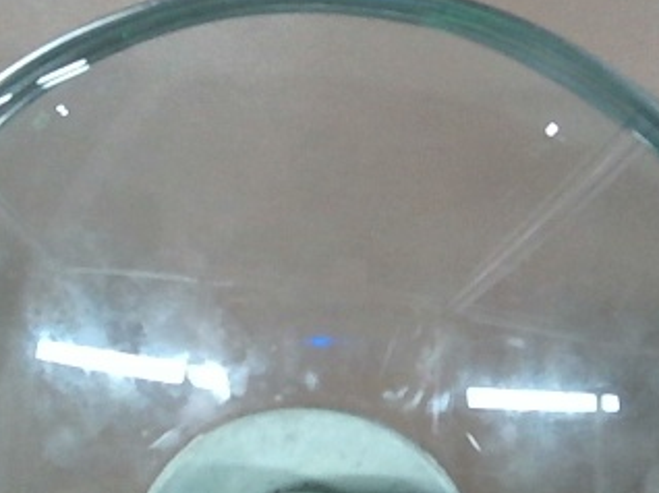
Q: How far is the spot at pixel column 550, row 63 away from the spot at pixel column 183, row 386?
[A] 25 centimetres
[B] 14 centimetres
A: [B]
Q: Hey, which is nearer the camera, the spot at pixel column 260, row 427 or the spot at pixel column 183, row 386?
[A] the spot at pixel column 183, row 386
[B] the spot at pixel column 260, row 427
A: [B]
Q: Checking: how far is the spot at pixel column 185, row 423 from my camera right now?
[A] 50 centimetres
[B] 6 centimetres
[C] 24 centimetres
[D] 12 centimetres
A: [C]
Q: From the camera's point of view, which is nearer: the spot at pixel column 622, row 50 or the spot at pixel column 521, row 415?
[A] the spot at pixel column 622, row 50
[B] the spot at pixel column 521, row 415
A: [B]
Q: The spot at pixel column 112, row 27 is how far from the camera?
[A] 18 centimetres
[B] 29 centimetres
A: [A]
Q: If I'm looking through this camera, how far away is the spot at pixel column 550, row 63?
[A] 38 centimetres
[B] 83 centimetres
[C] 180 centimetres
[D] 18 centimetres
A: [D]
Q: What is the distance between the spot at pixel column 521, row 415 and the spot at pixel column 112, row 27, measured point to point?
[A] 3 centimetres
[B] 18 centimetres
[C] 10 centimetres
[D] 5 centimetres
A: [B]
